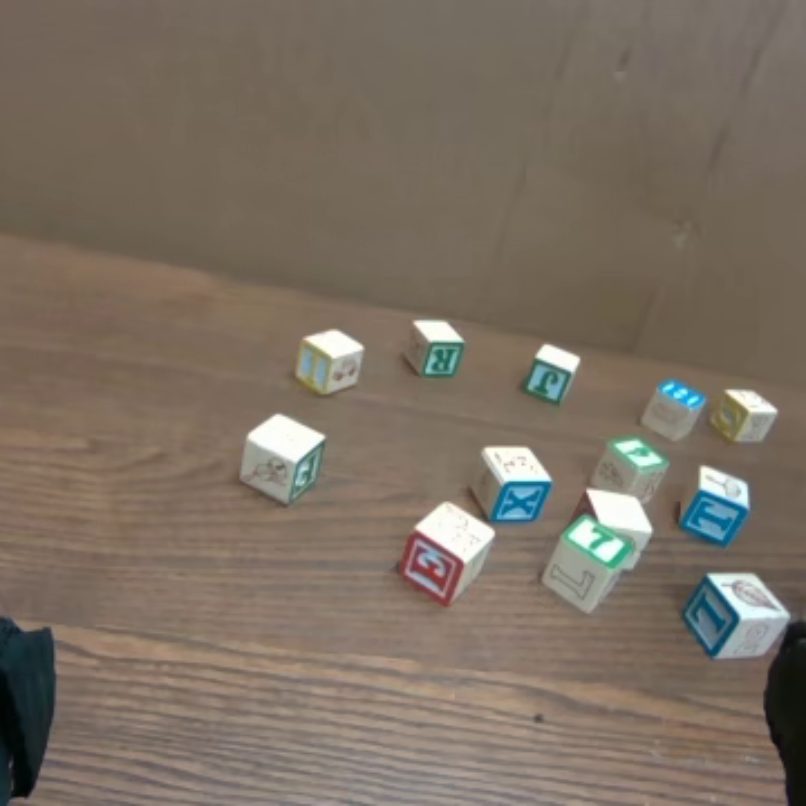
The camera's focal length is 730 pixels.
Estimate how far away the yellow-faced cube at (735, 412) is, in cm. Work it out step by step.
Physical size ≈ 4.1 cm
Opposite edges: (719, 401), (766, 432)
Apparent size = √((766 − 719)² + (432 − 401)²) = 56 px
Distance from the camera = focal length × physical size / apparent size = 730 × 4.1 / 56 = 53.4 cm
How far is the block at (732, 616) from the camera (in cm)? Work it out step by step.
Physical size ≈ 4.3 cm
Opposite edges: (703, 646), (765, 584)
Apparent size = √((765 − 703)² + (646 − 584)²) = 88 px
Distance from the camera = focal length × physical size / apparent size = 730 × 4.3 / 88 = 35.7 cm
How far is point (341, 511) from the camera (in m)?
0.379
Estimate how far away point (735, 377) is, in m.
0.673
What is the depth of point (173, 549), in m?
0.329
